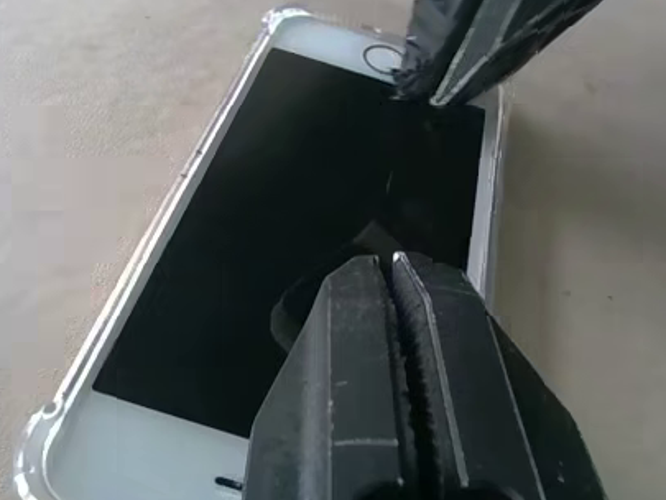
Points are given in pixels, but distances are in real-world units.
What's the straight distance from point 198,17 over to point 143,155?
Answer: 4.6 cm
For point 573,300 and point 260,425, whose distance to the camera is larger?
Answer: point 573,300
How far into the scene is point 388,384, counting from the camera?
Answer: 6.5 cm
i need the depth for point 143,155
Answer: 12.6 cm
